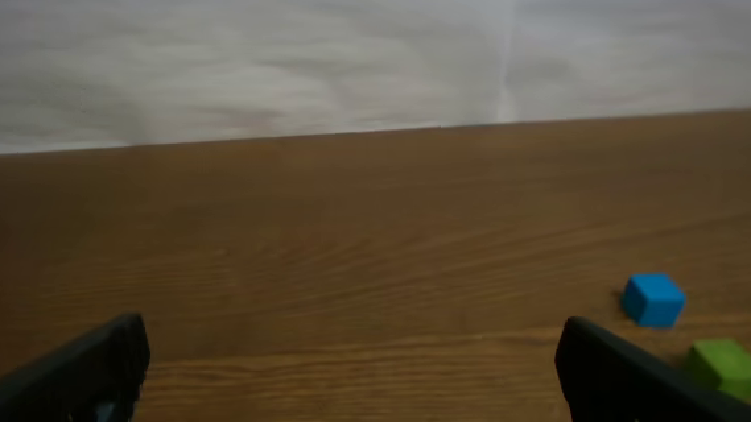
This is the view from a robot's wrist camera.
### Gripper needs to go left or right to reach the blue cube?
right

### How far forward until the jaws are level with the blue cube?
18.2 cm

